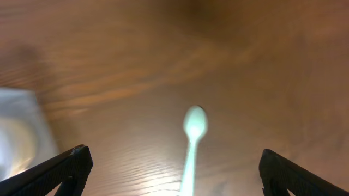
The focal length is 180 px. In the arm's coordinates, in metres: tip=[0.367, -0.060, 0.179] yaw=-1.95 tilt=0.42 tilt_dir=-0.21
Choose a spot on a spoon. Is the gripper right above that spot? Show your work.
Spoon: pixel (192, 142)
Going straight down, the gripper lands at: (182, 117)
Error right in the image ≈ 0.018 m
Error up in the image ≈ -0.041 m
Image right, in the arm's axes = (cos(yaw), sin(yaw)) = (cos(-1.95), sin(-1.95)) = (-0.370, -0.929)
Image up, in the arm's axes = (-sin(yaw), cos(yaw)) = (0.929, -0.370)
Move = error right × image right + error up × image up = 0.018 × (-0.370, -0.929) + (-0.041) × (0.929, -0.370) = (-0.045, -0.002) m
Target = tip + move = (0.367, -0.060) + (-0.045, -0.002) = (0.322, -0.062) m
Length of the move = √((-0.045)² + (-0.002)²) = 0.045 m
Lined up (within 0.02 m)? 0.045 ≥ 0.02, so no
